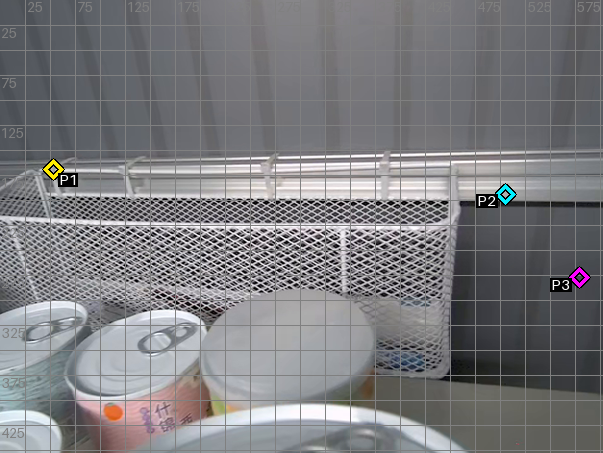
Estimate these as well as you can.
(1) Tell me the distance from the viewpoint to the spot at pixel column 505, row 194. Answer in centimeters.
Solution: 32.5 cm
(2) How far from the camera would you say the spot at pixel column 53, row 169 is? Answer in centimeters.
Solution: 41.8 cm
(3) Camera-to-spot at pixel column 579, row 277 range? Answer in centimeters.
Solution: 35.6 cm
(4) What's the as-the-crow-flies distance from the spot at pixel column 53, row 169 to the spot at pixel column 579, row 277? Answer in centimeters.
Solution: 48.7 cm
